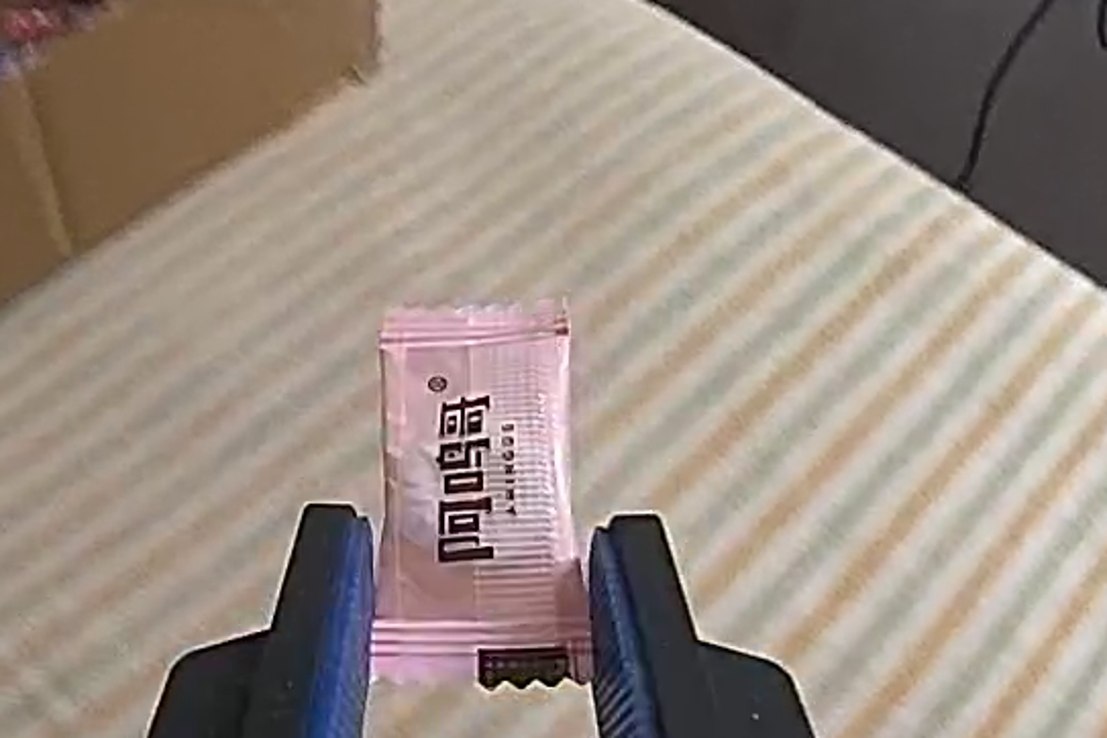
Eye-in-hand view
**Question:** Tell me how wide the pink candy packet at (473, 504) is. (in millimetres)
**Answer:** approx. 19 mm

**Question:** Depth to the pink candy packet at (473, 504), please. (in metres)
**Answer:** approx. 0.128 m

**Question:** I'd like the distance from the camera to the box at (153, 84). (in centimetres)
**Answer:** approx. 25.6 cm

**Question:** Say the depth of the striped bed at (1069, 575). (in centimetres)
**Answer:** approx. 21.5 cm

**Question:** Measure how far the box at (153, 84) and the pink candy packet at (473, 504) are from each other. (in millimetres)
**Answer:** approx. 156 mm

